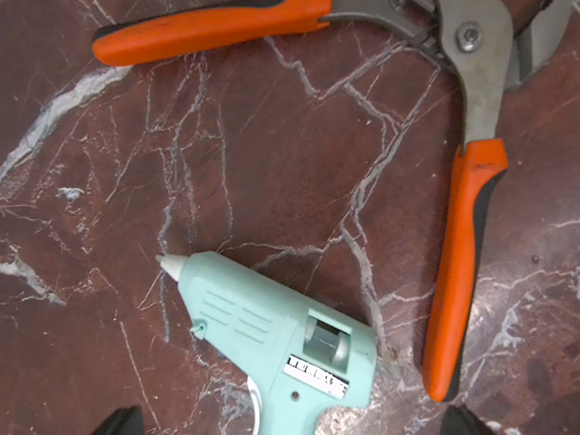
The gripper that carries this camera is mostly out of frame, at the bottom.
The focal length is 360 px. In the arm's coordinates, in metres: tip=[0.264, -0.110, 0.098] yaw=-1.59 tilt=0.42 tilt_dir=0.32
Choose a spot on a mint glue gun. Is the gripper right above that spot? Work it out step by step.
Mint glue gun: pixel (303, 352)
Going straight down, the gripper lands at: (313, 331)
Gap right in the image ≈ -0.005 m
Gap up in the image ≈ -0.009 m
Image right, in the arm's axes = (cos(yaw), sin(yaw)) = (cos(-1.59), sin(-1.59)) = (-0.019, -1.000)
Image up, in the arm's axes = (-sin(yaw), cos(yaw)) = (1.000, -0.019)
Move = gap right × image right + gap up × image up = -0.005 × (-0.019, -1.000) + (-0.009) × (1.000, -0.019) = (-0.009, 0.005) m
New position = tip + move = (0.264, -0.110) + (-0.009, 0.005) = (0.255, -0.105) m
Distance to move = √((-0.009)² + 0.005²) = 0.010 m
Lined up (within 0.02 m)? 0.010 < 0.02, so yes
